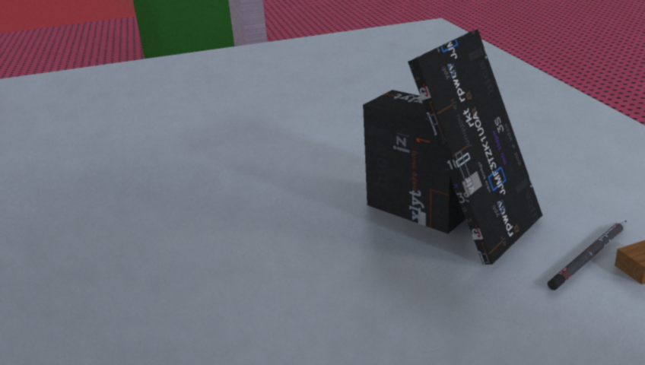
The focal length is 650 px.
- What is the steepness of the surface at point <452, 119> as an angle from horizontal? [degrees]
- 66 degrees
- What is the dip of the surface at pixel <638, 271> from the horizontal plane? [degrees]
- 90 degrees
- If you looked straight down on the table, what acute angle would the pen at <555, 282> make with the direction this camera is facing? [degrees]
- 49 degrees
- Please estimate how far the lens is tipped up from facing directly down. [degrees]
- 62 degrees
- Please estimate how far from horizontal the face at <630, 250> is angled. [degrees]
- 0 degrees
